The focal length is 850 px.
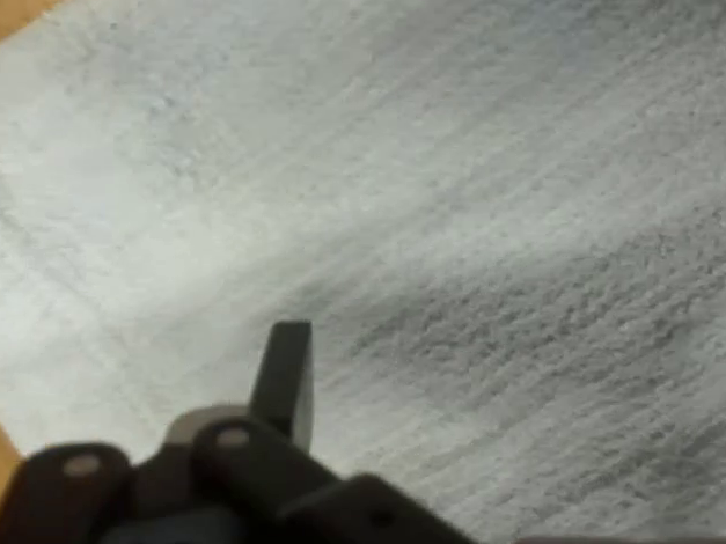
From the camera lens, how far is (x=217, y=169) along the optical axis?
0.615 feet

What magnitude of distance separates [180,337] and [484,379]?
73 millimetres

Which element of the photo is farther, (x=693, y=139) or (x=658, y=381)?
(x=658, y=381)

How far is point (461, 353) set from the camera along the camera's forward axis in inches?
7.90

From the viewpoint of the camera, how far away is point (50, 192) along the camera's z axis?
192 mm

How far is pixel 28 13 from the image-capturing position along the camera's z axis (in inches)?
7.08

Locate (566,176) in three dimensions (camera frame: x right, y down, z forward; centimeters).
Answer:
(4.5, -2.1, 18.6)

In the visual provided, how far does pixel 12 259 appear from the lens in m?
0.199

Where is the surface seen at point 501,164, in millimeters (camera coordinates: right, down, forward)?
(31, -24, 186)

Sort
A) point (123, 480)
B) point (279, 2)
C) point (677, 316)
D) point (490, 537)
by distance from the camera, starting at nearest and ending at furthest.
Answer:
point (123, 480) → point (279, 2) → point (677, 316) → point (490, 537)

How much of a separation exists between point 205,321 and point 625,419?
103 mm

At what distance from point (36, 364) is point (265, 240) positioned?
67mm

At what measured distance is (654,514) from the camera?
0.687 ft

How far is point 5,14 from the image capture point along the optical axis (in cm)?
18.0

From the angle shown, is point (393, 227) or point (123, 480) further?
point (393, 227)

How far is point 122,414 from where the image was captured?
215 mm

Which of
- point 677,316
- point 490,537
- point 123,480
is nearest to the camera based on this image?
point 123,480

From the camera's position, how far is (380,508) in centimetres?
9.4

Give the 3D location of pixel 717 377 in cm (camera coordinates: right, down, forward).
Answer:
(8.3, 2.5, 19.8)

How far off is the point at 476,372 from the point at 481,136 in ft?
0.186

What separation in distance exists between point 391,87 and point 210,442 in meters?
0.093

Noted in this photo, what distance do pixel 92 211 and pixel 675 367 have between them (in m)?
0.140

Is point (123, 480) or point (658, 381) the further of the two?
point (658, 381)
